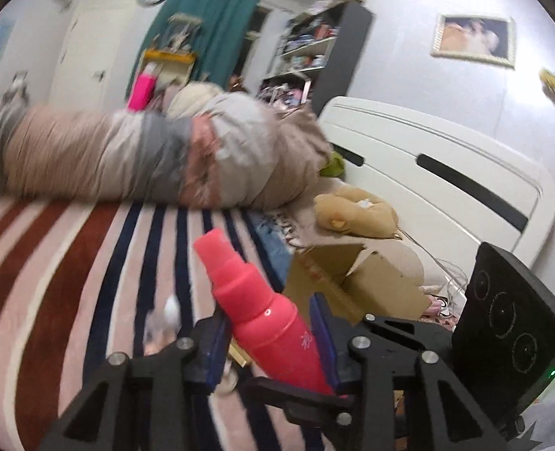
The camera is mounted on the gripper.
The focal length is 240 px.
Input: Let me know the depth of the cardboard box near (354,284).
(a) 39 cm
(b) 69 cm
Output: a
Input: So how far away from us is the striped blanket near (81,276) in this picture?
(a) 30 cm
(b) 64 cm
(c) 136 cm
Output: a
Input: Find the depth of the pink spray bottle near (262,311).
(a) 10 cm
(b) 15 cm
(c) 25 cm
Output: a
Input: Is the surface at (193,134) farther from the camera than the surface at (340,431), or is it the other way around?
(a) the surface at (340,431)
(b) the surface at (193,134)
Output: b
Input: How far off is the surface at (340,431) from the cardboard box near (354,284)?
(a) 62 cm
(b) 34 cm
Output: b
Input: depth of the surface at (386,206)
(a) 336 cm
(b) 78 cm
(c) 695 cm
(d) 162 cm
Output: b
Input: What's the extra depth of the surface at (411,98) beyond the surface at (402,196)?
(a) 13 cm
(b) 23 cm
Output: a
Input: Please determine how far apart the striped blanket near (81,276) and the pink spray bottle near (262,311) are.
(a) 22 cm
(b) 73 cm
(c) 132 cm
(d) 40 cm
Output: d
